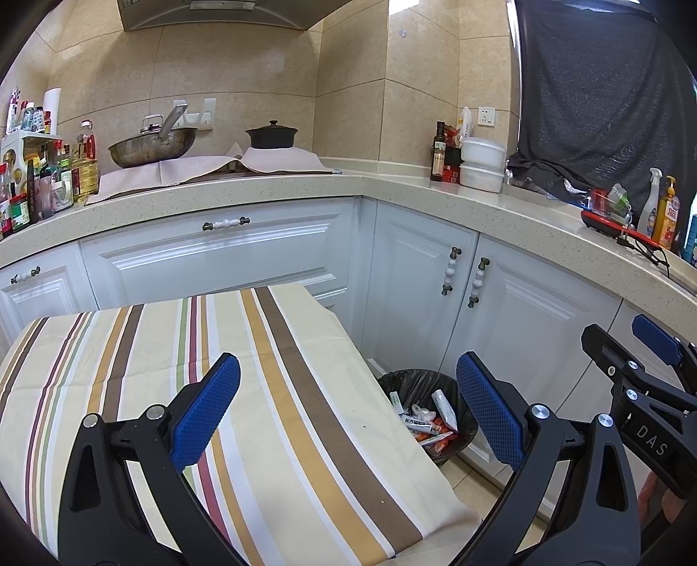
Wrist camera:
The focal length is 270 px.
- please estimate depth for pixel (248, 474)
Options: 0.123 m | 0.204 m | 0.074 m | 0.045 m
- 0.204 m
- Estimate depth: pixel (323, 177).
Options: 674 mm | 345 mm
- 674 mm
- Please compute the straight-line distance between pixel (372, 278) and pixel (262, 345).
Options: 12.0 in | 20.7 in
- 20.7 in
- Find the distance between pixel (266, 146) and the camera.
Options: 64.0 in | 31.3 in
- 31.3 in
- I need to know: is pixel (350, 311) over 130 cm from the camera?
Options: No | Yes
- No
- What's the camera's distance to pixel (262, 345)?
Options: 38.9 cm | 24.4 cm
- 38.9 cm
